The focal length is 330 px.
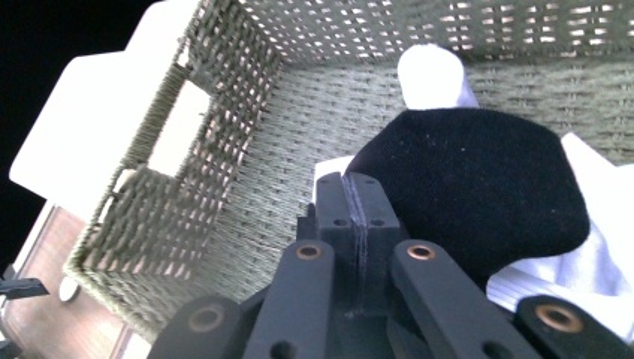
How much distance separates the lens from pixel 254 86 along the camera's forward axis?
1.082 feet

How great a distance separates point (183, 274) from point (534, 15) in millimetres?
338

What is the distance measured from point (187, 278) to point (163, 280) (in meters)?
0.03

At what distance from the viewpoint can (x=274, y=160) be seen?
31.5 cm

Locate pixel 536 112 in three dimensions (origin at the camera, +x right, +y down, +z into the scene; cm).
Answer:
(14.8, -4.4, 21.8)

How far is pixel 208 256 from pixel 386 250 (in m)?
0.27

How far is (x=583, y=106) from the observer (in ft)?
0.67

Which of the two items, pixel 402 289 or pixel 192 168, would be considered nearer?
pixel 402 289

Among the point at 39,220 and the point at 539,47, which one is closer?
the point at 539,47

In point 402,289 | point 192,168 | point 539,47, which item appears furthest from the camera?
point 192,168

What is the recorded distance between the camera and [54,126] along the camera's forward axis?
484 mm

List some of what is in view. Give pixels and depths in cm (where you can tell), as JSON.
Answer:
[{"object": "wicker basket", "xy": [247, 150], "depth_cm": 33.6}, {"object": "white socks", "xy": [429, 71]}, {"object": "black sock", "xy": [470, 186]}]

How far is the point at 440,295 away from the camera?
5.8cm

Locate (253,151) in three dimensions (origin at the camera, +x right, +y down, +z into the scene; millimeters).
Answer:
(-64, -27, 332)

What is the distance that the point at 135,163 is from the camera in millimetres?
244

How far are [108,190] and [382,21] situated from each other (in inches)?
9.50

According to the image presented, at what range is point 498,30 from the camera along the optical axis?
223 millimetres

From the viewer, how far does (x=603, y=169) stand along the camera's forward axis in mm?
173
